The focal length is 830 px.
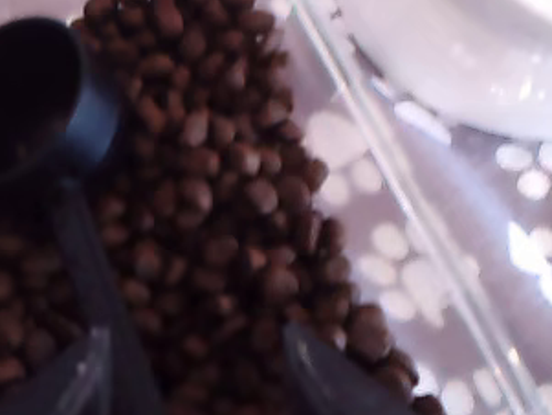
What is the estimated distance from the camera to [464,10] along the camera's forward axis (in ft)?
0.821

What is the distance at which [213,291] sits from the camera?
0.198 m

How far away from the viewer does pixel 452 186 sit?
26.0 centimetres

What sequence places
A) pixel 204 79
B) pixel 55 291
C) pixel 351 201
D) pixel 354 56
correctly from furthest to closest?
pixel 354 56 > pixel 351 201 > pixel 204 79 > pixel 55 291

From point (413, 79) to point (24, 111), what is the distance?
132mm

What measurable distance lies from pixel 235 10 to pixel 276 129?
0.116ft

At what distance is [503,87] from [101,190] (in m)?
0.137

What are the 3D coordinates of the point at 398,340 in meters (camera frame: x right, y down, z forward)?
(0.034, 0.037, 0.240)

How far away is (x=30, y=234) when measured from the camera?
0.625ft

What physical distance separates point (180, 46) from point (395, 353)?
0.306 ft

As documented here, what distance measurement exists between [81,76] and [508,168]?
150 millimetres

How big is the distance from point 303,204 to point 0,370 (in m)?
0.080

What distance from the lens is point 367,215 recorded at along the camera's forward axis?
256mm

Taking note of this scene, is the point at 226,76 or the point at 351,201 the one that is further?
the point at 351,201

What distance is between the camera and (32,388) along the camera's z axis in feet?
0.350

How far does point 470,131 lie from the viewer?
0.280 meters

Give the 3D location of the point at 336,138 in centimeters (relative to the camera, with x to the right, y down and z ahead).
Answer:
(1.9, -2.2, 26.5)

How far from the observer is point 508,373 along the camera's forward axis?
0.241m

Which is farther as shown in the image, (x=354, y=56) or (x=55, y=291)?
(x=354, y=56)

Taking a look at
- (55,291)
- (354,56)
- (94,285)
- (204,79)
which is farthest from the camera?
(354,56)

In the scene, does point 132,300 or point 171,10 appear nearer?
point 132,300

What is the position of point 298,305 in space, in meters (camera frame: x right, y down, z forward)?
(0.005, 0.023, 0.199)

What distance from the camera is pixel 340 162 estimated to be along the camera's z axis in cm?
26.2
